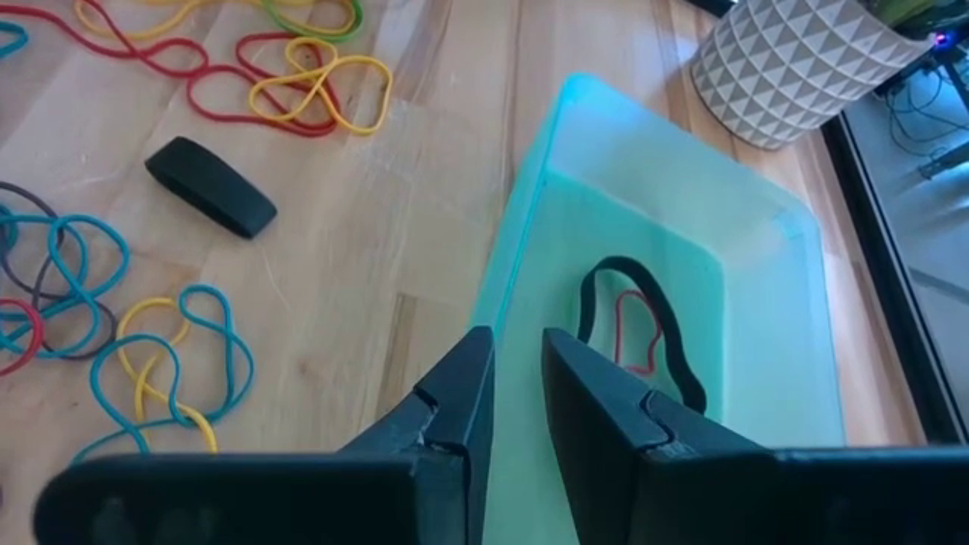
the shallow translucent green plastic bin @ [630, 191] distance along gripper axis:
23.8 cm
the shallow translucent green plastic bin L-R distance from jaws:
right: 9.0 cm
